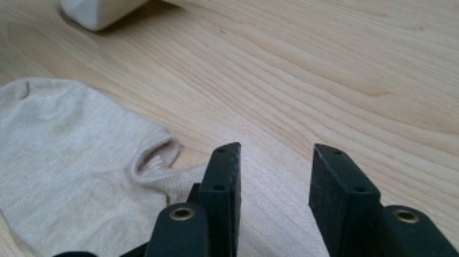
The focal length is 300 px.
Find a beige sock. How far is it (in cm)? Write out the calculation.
Pixel: (71, 158)
Edge pixels: (11, 228), (123, 108)
Span in the image = sqrt((123 - 11)^2 + (228 - 108)^2) = 164 px
True span: about 8.2 cm
Depth = focal length * true span / span in the image = 300 * 8.2 / 164 = 15.0 cm
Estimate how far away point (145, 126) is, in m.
0.169
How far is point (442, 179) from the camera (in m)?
0.154
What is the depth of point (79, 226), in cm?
13.1
